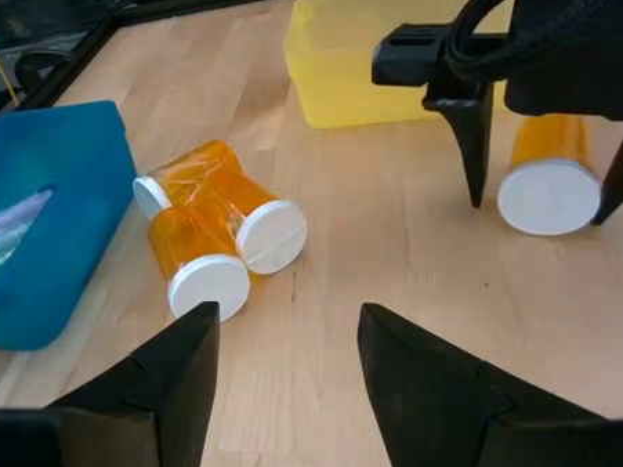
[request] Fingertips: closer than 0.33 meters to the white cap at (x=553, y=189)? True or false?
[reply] true
